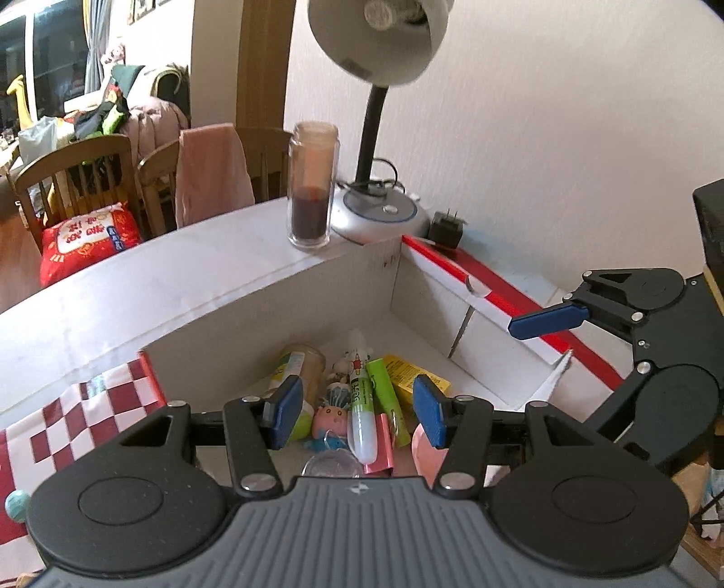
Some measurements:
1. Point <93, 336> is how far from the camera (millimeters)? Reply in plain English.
From the viewpoint of this photo, point <93, 336> is 314 mm away.
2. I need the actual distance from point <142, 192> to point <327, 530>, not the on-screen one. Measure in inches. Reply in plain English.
The real-world distance between point <142, 192> and point <327, 530> is approximately 34.5 in.
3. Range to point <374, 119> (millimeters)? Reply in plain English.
Point <374, 119> lies at roughly 476 mm from the camera.
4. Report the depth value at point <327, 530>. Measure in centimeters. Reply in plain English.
The estimated depth of point <327, 530> from the camera is 4.5 cm.
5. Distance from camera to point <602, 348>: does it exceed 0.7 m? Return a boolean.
False
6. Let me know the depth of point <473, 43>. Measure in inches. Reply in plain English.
Along the camera's viewing axis, point <473, 43> is 18.6 in out.
